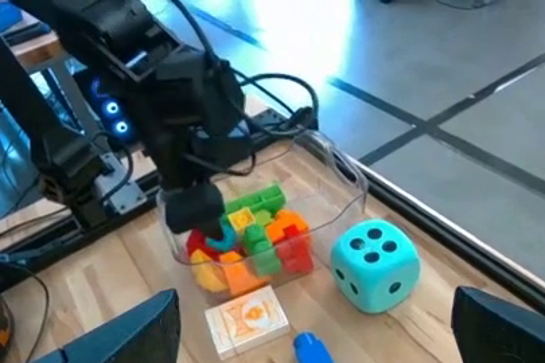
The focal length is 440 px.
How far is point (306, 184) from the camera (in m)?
0.723
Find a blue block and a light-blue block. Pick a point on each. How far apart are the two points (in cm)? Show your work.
Blue block: at (312, 355), depth ≈ 47.7 cm
Light-blue block: at (373, 256), depth ≈ 50.1 cm
Difference across the image ≈ 12.8 cm
Depth difference = 50.1 − 47.7 = 2.4 cm
Distance = √(difference across the image² + depth difference²) = √(12.8² + 2.4²) = 13.0 cm
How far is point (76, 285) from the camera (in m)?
0.652
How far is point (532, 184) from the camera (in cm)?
184.1
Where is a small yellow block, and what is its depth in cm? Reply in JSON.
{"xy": [241, 219], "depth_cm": 61.8}
